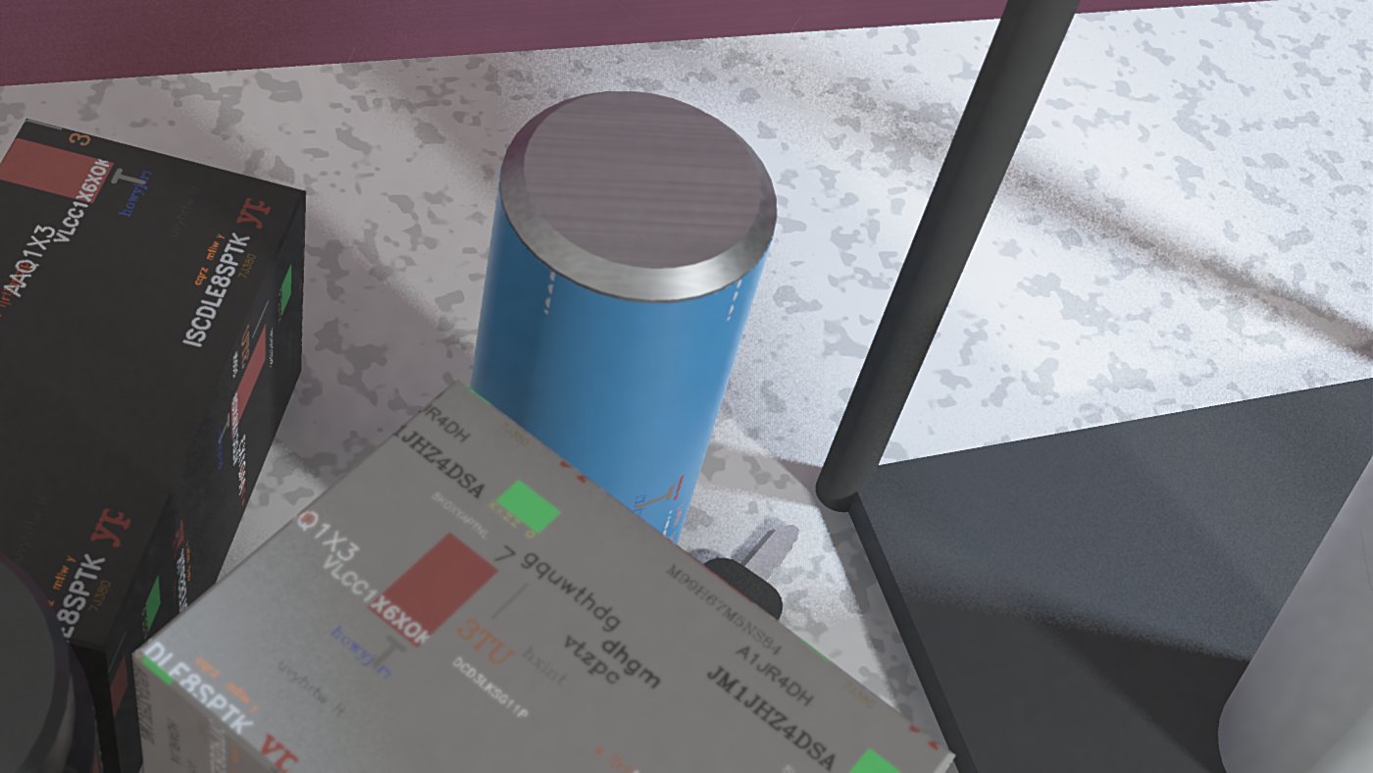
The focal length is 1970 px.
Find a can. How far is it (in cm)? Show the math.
Position in the image: (623, 288)
Endpoints: (487, 262), (739, 341)
Apparent span = sqrt((739 - 487)**2 + (341 - 262)**2) = 264 px
Real span ~ 5.1 cm
Distance from the camera = focal length * real span / apparent span = 1970 * 5.1 / 264 = 38.1 cm
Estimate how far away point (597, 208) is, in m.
0.36
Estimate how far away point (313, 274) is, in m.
0.51
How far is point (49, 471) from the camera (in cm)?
38.5
